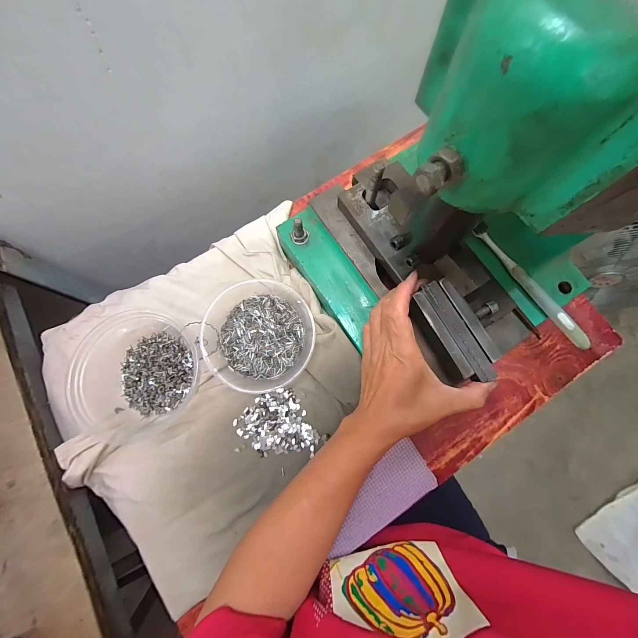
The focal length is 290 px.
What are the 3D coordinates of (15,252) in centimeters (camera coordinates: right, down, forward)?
(-41.8, -9.2, 40.0)

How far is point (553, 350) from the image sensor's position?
366 mm

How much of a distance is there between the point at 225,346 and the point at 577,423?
128.3 centimetres

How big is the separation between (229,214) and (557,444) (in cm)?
128.3

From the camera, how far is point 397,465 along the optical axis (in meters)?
0.33

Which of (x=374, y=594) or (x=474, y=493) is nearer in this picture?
(x=374, y=594)

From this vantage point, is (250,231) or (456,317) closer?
(456,317)

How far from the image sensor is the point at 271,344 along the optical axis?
0.34m

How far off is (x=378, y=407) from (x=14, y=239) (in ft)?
1.75

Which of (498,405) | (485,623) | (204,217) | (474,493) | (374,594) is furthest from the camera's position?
(474,493)

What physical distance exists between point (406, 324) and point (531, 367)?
23.5 centimetres

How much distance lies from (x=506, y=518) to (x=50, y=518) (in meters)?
1.19

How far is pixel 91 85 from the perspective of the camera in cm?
30.1

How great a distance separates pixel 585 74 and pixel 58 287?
2.052 feet

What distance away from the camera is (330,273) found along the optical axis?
12.90 inches

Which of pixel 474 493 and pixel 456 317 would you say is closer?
pixel 456 317

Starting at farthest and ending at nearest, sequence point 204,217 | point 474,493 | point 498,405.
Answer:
point 474,493 → point 204,217 → point 498,405

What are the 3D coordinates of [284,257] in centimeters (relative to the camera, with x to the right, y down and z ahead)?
(-4.5, -8.1, 38.3)

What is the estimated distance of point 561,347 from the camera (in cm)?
36.6

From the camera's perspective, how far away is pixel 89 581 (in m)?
0.29

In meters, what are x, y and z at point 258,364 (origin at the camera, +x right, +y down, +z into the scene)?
(-0.069, 0.052, 0.331)

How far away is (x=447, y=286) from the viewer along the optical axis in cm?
26.5

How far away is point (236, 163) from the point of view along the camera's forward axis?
49.4cm
